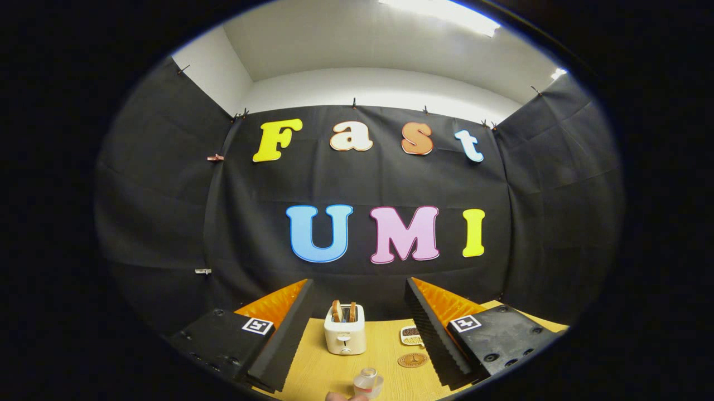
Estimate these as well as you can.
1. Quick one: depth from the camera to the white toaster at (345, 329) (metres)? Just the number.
0.392
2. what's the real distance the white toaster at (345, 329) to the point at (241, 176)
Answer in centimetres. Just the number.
93.3
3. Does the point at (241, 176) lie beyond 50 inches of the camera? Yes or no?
no
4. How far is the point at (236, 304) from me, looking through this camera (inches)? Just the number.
25.7
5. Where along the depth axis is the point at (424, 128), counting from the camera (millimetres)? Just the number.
1041
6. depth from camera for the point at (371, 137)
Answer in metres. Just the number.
0.966
